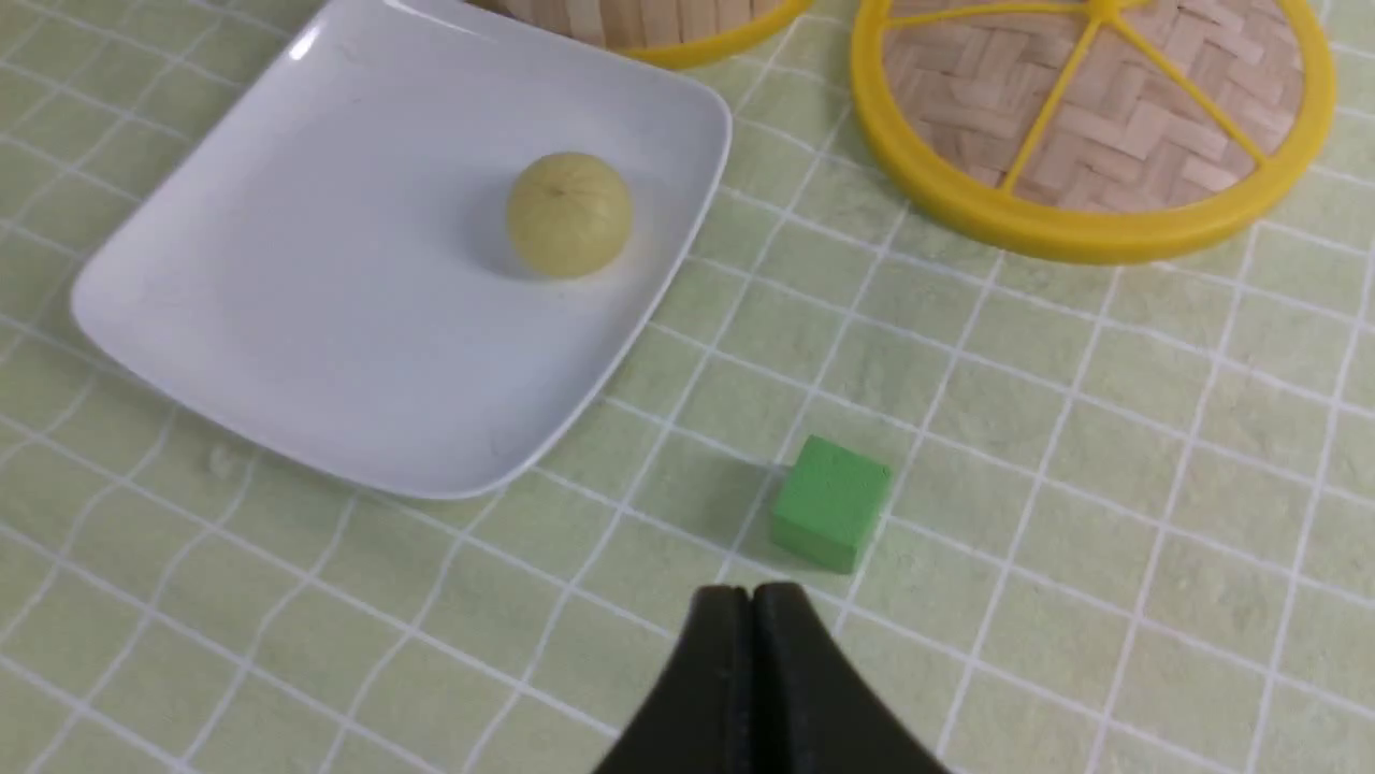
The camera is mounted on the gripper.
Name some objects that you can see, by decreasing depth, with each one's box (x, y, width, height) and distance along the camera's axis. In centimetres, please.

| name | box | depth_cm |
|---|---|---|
| yellow round object | [618, 0, 195, 70] | 49.2 |
| white square plate | [73, 0, 657, 498] | 44.3 |
| yellow round object | [852, 0, 483, 264] | 42.9 |
| yellow round object | [506, 153, 127, 125] | 41.1 |
| green block | [771, 435, 121, 138] | 34.4 |

